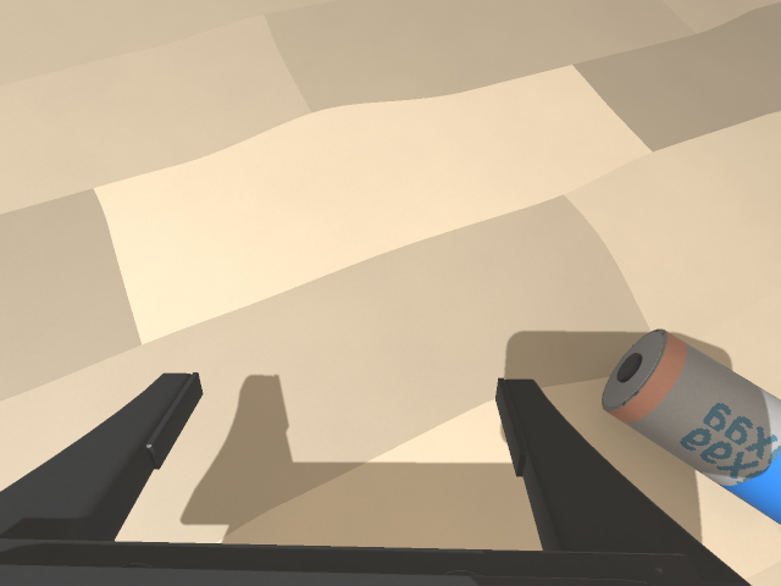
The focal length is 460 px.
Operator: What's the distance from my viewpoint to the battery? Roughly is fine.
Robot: Estimated at 11 cm.
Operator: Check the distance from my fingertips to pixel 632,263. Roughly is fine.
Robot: My estimate: 11 cm.
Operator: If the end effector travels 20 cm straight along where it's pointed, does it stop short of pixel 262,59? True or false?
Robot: False.
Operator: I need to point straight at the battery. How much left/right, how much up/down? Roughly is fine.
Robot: Approximately 8 cm right and 1 cm down.
